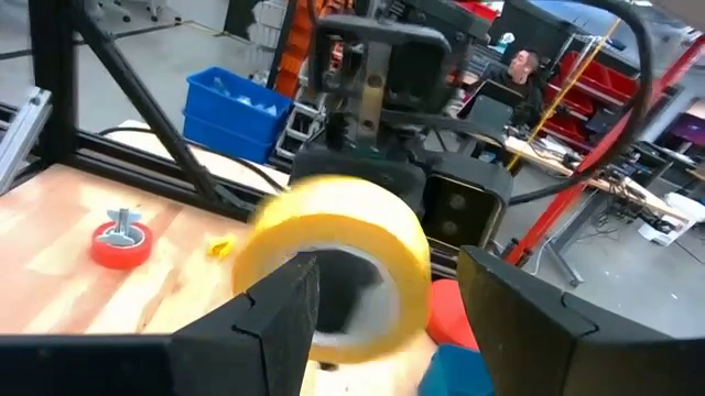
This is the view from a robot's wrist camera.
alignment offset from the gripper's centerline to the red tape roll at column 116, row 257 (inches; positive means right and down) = (-11.0, 5.7)
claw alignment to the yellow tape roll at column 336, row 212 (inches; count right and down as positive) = (-0.6, -0.8)
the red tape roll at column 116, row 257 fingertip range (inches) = 16.0
